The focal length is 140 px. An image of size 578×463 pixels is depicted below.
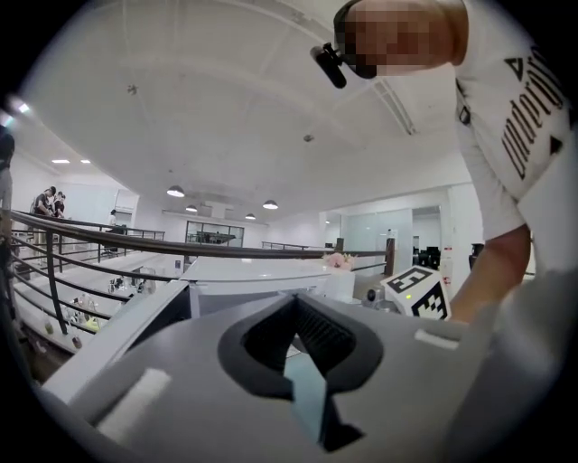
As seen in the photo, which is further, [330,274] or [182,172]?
[182,172]

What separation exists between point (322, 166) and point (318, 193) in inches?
34.98

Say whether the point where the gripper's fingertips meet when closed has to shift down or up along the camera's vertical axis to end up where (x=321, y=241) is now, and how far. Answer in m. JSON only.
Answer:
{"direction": "down", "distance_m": 0.354}

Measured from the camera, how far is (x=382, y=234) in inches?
160.63

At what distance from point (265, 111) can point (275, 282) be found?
320.1 cm

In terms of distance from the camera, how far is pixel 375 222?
4323 millimetres

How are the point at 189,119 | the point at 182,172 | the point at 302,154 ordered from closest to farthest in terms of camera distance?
the point at 189,119, the point at 302,154, the point at 182,172

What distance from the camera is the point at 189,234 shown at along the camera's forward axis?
6.129 m

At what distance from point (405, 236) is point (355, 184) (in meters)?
2.391

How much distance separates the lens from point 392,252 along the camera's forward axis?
2273mm

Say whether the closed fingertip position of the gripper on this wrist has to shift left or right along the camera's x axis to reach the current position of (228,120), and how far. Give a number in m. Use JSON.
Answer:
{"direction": "left", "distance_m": 1.328}

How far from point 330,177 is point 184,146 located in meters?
4.338

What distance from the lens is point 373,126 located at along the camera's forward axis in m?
2.167

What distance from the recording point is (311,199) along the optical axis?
4441 millimetres

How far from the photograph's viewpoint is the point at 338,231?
531.0 centimetres

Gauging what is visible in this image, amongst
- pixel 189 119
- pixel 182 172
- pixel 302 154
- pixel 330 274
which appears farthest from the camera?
pixel 182 172

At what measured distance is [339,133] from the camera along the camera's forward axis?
8.549 ft

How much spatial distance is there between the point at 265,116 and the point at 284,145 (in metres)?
0.967

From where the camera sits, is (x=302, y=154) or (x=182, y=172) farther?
(x=182, y=172)

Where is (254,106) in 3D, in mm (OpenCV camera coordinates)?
(-656, -2423, 2083)

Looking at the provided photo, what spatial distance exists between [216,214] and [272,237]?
2.958 metres

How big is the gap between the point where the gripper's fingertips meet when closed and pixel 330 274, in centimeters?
28.4

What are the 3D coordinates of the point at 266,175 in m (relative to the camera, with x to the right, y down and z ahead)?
(-0.764, -1.977, 4.749)

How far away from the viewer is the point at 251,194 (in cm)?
623.8

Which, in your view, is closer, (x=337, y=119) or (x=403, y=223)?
(x=337, y=119)

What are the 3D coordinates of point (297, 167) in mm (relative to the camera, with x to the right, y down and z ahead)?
(317, -2016, 4175)

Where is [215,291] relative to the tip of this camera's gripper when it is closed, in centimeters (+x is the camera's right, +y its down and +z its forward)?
(-14.8, 6.6, 12.3)
